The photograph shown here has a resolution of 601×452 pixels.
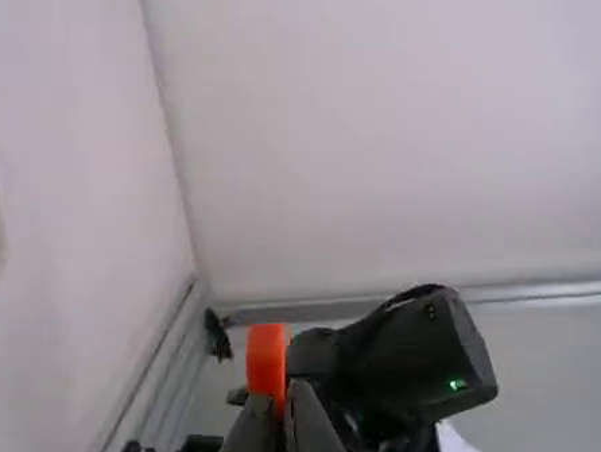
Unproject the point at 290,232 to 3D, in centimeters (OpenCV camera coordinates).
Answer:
(-2.0, 1.2, 98.9)

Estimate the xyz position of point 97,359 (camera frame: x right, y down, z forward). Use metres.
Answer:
(-0.239, 0.157, 0.611)

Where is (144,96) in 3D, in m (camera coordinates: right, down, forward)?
(-0.251, -0.208, 0.835)

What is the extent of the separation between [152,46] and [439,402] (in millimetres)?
789

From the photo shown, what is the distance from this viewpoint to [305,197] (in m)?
0.962

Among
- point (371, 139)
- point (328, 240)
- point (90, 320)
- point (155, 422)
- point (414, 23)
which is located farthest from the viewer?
point (328, 240)

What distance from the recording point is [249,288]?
1034 mm

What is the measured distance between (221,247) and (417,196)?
0.376 metres

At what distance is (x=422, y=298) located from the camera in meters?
0.287

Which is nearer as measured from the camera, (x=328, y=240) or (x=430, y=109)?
(x=430, y=109)

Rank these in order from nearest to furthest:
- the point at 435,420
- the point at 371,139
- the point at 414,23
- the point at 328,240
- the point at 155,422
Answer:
1. the point at 435,420
2. the point at 155,422
3. the point at 414,23
4. the point at 371,139
5. the point at 328,240

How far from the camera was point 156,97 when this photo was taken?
88.6cm

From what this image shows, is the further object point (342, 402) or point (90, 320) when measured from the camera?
point (90, 320)

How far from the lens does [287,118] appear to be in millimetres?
910

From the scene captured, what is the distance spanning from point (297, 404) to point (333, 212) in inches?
35.12

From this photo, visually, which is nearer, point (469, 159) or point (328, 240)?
point (469, 159)

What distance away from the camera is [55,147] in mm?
558

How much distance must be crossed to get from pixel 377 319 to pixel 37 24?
0.484 metres

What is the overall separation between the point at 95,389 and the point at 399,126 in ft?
2.049

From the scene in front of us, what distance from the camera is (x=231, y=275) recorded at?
3.368 ft

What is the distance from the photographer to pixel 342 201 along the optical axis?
96.2 cm

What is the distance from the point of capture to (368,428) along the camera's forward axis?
29.6 centimetres

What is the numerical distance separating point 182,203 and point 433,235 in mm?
468
